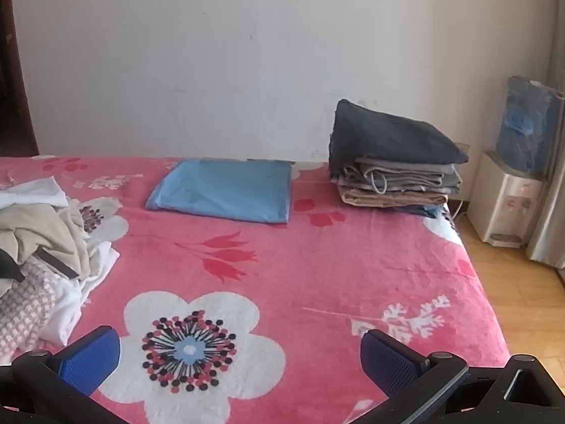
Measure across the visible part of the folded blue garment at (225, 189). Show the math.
Actual size ≈ 28.8 cm
Edge pixels: (158, 185), (290, 193)
Size in pixels = √((290 − 158)² + (193 − 185)²) = 132 px
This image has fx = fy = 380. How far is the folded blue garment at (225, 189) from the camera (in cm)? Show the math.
Depth = focal length × actual size ÷ size in pixels = 380 × 28.8 ÷ 132 = 82.9 cm
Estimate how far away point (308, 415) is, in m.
0.40
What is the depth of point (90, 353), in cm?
11.5
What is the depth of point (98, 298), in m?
0.55
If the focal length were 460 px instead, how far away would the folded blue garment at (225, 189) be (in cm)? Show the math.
Depth = focal length × actual size ÷ size in pixels = 460 × 28.8 ÷ 132 = 100.4 cm
